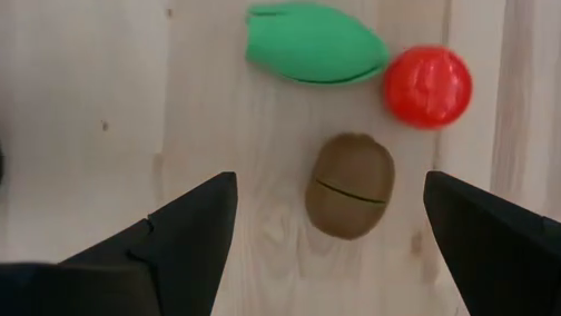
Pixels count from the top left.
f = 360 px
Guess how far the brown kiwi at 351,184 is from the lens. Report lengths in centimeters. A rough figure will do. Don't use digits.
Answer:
Twenty-one centimetres
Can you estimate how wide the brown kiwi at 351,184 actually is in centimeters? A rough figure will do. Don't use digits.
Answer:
Five centimetres
